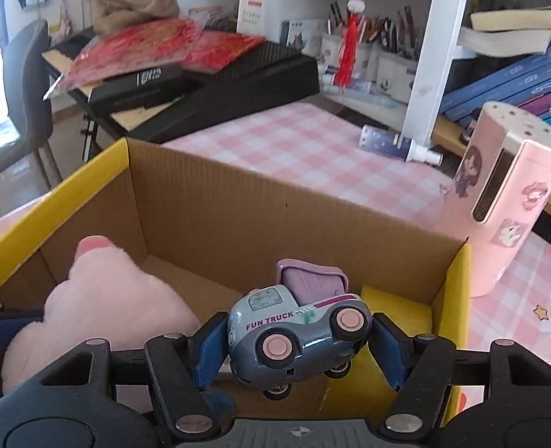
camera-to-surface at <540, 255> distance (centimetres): 33.8
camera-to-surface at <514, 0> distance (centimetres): 43.8
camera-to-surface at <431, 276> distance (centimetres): 18.9
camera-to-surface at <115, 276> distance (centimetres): 13.4
